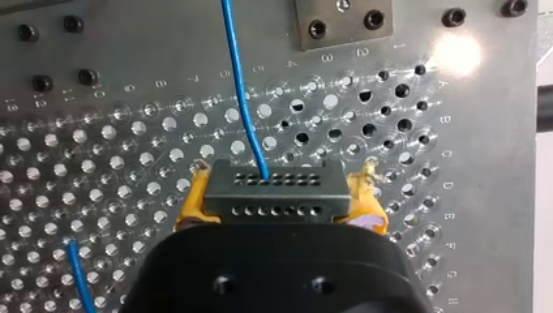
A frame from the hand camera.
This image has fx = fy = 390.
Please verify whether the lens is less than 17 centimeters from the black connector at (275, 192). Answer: yep
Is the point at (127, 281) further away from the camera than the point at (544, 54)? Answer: yep
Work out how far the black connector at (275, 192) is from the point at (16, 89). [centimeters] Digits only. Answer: 21.8
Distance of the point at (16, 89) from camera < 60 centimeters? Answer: yep
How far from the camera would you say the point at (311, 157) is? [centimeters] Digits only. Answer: 24.0
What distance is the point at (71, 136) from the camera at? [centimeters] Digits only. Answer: 25.2
